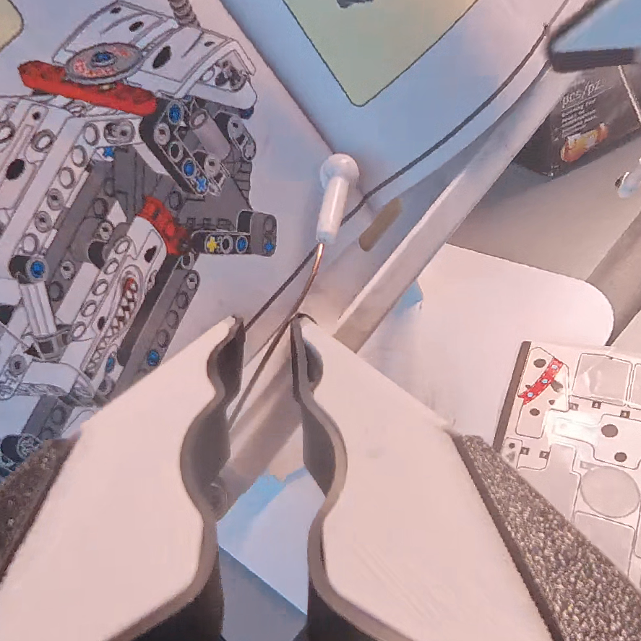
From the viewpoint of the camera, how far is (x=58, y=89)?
0.12 m

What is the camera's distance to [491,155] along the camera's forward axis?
0.582 ft

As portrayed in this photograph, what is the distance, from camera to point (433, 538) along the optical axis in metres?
0.08

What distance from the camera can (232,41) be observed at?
14.2 cm

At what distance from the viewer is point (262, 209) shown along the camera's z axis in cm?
14.9

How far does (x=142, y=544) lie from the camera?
7.3 cm

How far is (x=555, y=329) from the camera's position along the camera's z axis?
12.60 inches

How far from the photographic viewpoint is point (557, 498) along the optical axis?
264mm
